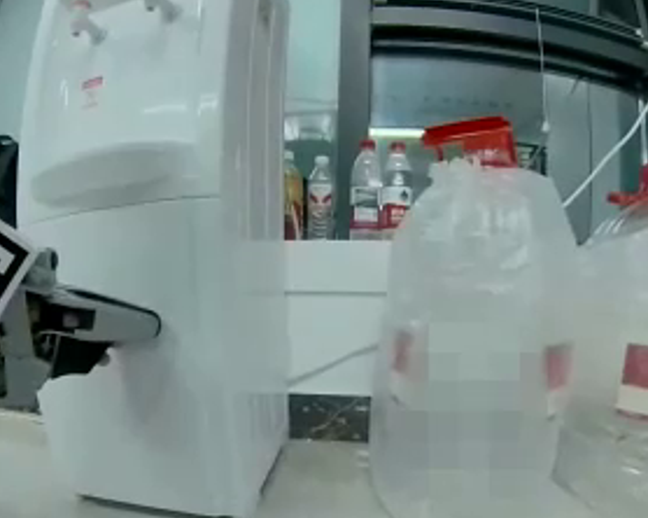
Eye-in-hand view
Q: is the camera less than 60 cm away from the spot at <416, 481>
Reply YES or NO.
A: YES
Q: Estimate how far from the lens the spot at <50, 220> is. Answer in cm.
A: ~39.2 cm
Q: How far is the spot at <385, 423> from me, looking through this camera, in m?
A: ~0.432 m
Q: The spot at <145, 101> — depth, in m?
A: ~0.410 m
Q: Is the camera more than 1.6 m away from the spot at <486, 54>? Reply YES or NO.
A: NO
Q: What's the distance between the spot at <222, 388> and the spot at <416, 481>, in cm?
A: ~26.0 cm
